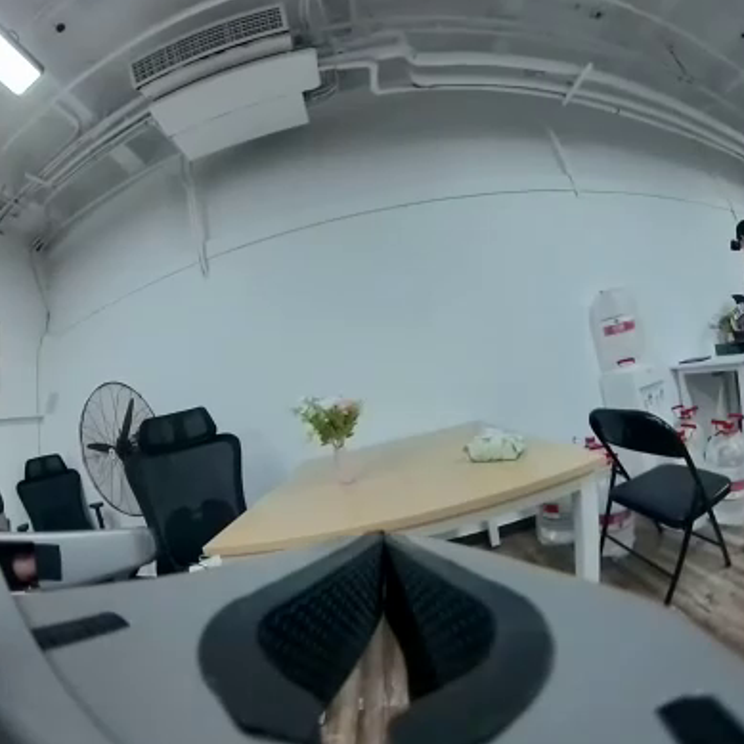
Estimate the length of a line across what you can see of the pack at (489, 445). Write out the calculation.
Real span ≈ 17.1 cm
Opposite edges: (467, 445), (526, 445)
Span in the image = 526 − 467 = 59 px
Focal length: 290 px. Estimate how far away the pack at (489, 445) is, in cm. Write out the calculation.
Depth = focal length × real span / span in the image = 290 × 17.1 / 59 = 84.1 cm
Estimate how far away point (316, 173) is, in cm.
156.0
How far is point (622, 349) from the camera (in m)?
1.40
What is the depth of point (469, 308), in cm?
157.7
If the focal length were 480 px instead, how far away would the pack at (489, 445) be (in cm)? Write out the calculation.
Depth = focal length × real span / span in the image = 480 × 17.1 / 59 = 139.1 cm
